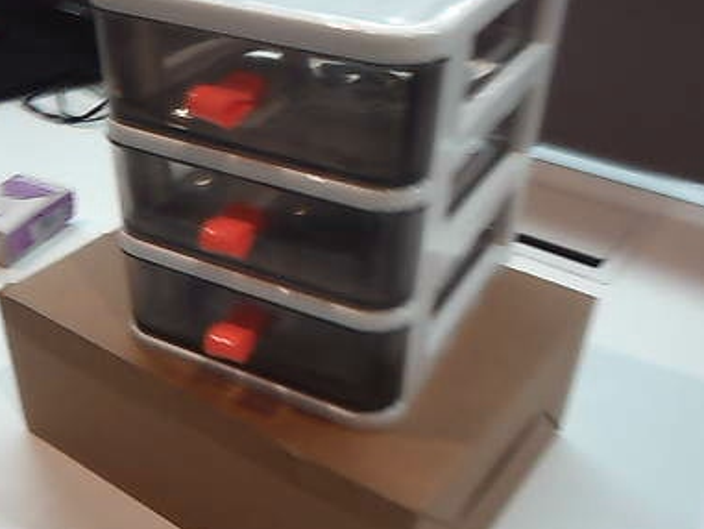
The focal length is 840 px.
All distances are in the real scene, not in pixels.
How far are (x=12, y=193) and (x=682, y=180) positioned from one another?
0.51 meters

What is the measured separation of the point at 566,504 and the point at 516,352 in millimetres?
99

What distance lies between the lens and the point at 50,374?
399mm

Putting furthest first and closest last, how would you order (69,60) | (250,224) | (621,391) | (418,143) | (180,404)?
(69,60), (621,391), (180,404), (250,224), (418,143)

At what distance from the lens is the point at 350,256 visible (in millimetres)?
287

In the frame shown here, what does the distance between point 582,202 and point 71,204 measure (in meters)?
0.40

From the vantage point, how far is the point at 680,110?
64.9cm

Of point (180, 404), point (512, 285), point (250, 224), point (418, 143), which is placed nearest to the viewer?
point (418, 143)

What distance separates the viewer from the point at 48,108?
2.643ft

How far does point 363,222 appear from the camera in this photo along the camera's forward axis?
0.917 feet

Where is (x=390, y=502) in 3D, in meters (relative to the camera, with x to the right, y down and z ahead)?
(0.014, 0.085, 0.299)

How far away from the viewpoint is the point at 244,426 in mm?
325

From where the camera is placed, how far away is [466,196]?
1.127ft

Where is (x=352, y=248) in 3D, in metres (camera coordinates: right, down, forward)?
(0.000, -0.005, 0.286)

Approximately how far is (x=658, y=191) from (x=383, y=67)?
1.652 ft

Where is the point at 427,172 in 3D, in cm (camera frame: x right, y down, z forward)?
(2.3, -2.8, 26.5)

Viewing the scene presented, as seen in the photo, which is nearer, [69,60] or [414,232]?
[414,232]

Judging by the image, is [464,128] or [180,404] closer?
[464,128]

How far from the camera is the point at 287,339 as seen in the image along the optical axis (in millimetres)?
320

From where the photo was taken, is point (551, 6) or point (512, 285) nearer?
point (551, 6)

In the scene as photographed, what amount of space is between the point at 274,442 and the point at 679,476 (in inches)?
9.17

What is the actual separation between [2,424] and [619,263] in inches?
16.57

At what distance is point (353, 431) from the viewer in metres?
0.33
